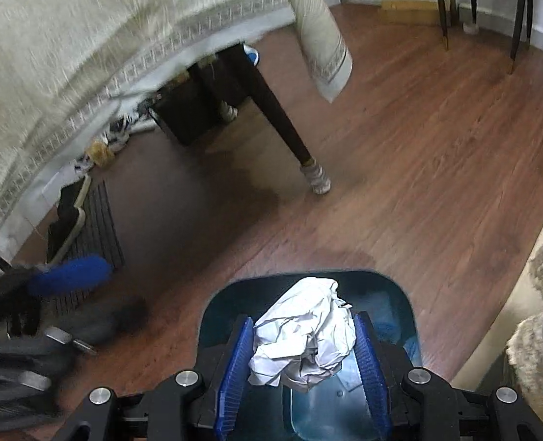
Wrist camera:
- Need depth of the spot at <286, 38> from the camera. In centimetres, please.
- Roughly 148.1 cm.
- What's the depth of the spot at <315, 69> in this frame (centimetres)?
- That's 42.3 cm.
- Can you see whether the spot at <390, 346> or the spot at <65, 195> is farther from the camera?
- The spot at <65, 195>, I'd say.
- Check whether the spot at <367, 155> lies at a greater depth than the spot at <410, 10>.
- no
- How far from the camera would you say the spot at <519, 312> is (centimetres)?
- It's about 40.4 cm away.
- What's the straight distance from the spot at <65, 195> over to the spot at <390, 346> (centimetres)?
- 148.9 cm or so.
